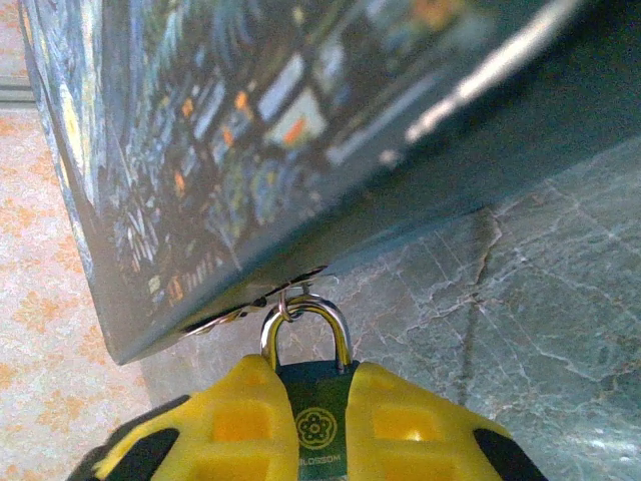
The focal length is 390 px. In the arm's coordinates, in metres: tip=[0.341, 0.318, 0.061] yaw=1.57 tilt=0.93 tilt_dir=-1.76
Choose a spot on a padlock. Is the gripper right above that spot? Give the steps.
Padlock: pixel (319, 416)
Going straight down, the gripper lands at: (326, 384)
Gap right in the picture ≈ 0.006 m
Gap up in the picture ≈ -0.002 m
Picture right, in the arm's axes = (cos(yaw), sin(yaw)) = (cos(1.57), sin(1.57)) = (0.001, 1.000)
Picture up, in the arm's axes = (-sin(yaw), cos(yaw)) = (-1.000, 0.001)
Move = gap right * picture right + gap up * picture up = 0.006 * (0.001, 1.000) + (-0.002) * (-1.000, 0.001) = (0.002, 0.006) m
Target = tip + move = (0.341, 0.318) + (0.002, 0.006) = (0.343, 0.324) m
Distance to move = sqrt(0.002^2 + 0.006^2) = 0.006 m
Lined up (within 0.02 m)? 0.006 < 0.02, so yes
